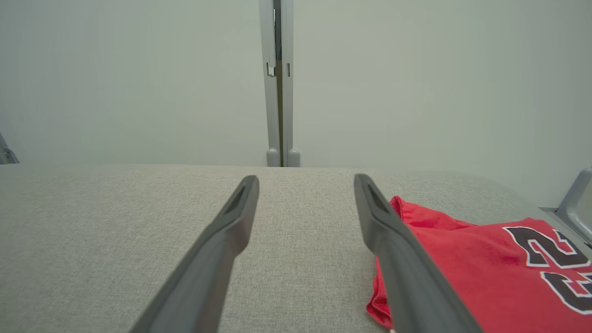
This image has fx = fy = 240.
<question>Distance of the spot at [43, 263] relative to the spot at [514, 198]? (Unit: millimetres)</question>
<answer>602</answer>
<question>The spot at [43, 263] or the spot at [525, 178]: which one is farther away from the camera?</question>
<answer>spot at [525, 178]</answer>
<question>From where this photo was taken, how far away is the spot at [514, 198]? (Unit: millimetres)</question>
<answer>357</answer>
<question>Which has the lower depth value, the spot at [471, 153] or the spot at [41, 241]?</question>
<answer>spot at [41, 241]</answer>
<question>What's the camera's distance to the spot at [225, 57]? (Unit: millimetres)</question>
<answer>669</answer>
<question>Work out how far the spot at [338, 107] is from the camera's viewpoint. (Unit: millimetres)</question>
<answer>713</answer>
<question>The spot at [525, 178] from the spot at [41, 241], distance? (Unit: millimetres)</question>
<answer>1169</answer>
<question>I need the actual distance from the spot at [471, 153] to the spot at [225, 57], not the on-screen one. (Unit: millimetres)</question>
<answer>803</answer>
